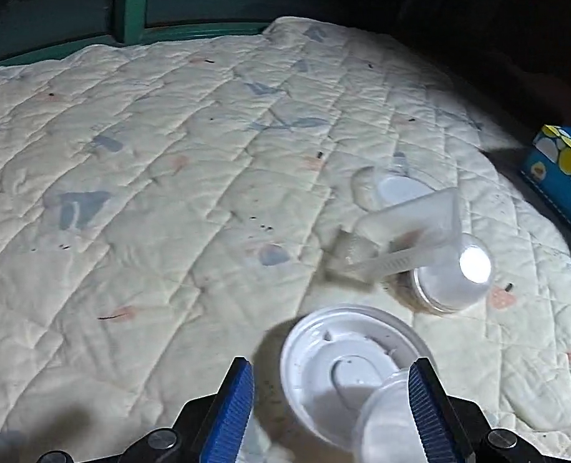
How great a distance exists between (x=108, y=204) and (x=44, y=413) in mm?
165

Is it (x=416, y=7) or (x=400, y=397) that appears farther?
(x=416, y=7)

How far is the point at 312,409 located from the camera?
19.5 cm

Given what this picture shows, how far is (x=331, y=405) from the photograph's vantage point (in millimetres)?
198

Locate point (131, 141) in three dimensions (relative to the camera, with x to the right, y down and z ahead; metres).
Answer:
(-0.146, -0.087, 0.338)

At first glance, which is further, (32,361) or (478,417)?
(32,361)

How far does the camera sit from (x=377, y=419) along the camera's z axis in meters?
0.168

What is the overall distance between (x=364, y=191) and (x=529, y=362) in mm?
206

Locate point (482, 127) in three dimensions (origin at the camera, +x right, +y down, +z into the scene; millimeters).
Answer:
(297, -169, 524)

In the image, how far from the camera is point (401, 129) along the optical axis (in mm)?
448

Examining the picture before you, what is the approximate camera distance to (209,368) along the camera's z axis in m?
0.205

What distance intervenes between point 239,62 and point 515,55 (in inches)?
21.71

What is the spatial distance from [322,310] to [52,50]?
1.844 ft

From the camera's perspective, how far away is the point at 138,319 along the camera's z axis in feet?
0.714

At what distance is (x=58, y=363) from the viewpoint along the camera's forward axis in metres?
0.187

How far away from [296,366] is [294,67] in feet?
1.464

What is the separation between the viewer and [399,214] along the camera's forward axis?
27.6 centimetres

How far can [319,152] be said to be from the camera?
0.375m

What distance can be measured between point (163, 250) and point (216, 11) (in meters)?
0.518

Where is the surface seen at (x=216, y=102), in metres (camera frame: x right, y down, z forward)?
(-0.080, -0.146, 0.415)

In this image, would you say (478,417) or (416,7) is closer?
(478,417)

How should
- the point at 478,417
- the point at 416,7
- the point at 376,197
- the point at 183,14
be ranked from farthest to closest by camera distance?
the point at 416,7 → the point at 183,14 → the point at 376,197 → the point at 478,417

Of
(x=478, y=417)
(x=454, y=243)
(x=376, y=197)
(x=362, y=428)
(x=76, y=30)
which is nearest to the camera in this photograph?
(x=478, y=417)
